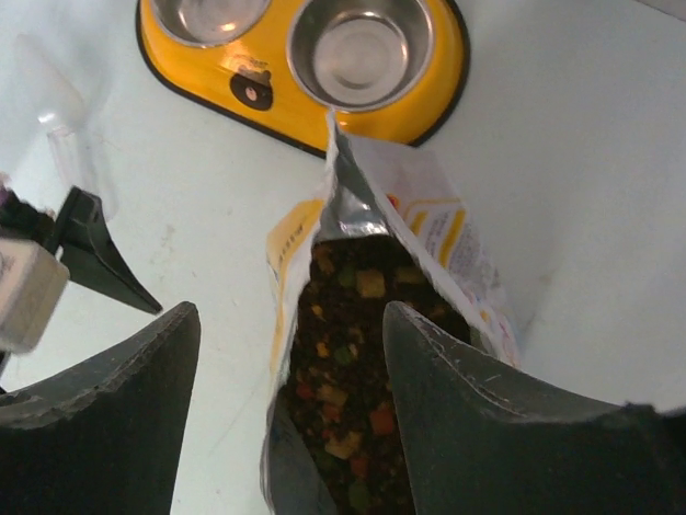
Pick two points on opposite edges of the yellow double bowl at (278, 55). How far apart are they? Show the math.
Real size ≈ 33.9 cm
Edges: (152, 71), (466, 71)
Apparent size = 466 - 152 = 314 px
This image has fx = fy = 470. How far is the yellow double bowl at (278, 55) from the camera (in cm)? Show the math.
Depth = focal length · real size / apparent size = 470 · 33.9 / 314 = 50.7 cm
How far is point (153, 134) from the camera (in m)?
0.535
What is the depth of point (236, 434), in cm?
49.0
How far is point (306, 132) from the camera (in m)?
0.480
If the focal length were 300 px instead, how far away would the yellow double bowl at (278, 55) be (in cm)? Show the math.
Depth = focal length · real size / apparent size = 300 · 33.9 / 314 = 32.4 cm
